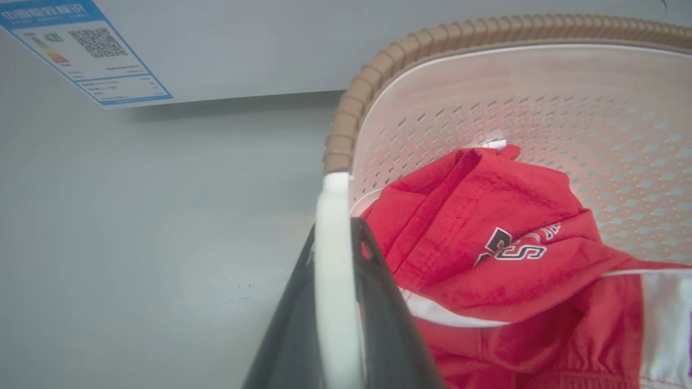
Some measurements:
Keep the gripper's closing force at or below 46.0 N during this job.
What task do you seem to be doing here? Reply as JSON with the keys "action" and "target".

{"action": "handling laundry at a basket", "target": "red and white garment"}

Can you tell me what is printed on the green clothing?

The clothing is red and white, not green, and the lettering on it is only partly readable because of the folds.

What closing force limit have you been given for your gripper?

My gripper's closing force must not go above 46.0 N.

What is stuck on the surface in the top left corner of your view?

A label with a QR code

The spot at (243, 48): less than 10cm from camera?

Nope

